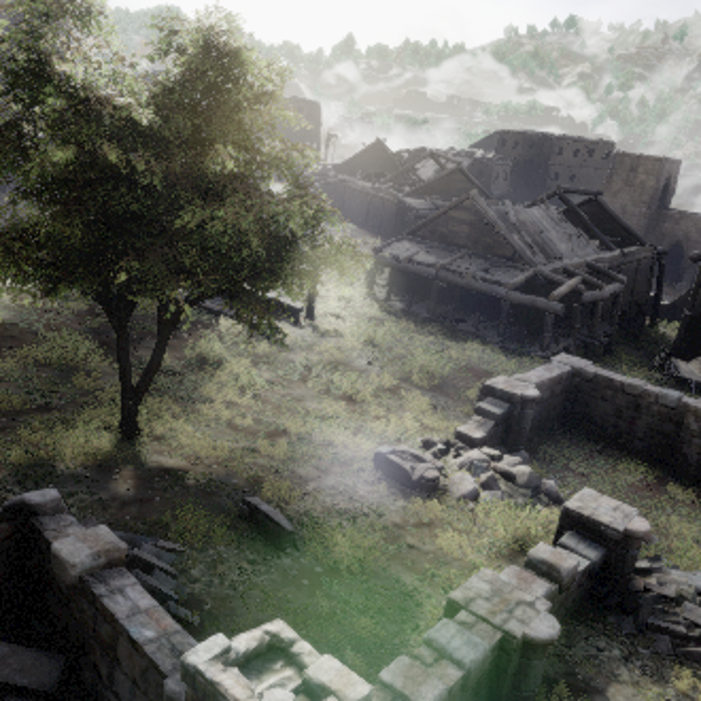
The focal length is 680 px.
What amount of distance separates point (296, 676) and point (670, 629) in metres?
9.76

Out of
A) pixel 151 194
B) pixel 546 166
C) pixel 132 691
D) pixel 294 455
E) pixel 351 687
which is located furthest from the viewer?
pixel 546 166

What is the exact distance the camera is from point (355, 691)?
6.63 metres

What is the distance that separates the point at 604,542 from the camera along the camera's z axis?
552 inches

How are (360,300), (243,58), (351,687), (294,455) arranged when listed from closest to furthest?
(351,687)
(243,58)
(294,455)
(360,300)

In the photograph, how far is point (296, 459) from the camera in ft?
56.9

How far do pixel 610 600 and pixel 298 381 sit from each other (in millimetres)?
12017

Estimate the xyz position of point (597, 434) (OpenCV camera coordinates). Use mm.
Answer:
(8831, 3004, 24203)

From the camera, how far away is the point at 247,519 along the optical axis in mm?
14092

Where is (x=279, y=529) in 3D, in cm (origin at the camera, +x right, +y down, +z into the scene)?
(-141, 358, 1350)

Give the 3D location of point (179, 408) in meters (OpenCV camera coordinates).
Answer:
(-4.68, 1.61, 18.63)

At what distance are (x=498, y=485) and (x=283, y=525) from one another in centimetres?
683

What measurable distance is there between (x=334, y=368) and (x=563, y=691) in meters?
14.6

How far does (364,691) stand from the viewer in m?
6.64

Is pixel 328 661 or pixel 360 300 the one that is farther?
pixel 360 300

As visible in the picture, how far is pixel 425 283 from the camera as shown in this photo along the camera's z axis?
128 feet

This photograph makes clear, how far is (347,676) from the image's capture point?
267 inches

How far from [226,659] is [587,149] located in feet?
264

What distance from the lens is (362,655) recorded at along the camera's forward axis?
1132 centimetres

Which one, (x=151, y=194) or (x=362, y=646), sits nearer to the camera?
(x=362, y=646)

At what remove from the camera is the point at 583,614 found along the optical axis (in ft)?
45.0

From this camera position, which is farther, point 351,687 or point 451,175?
point 451,175

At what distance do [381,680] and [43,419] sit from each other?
36.6 ft
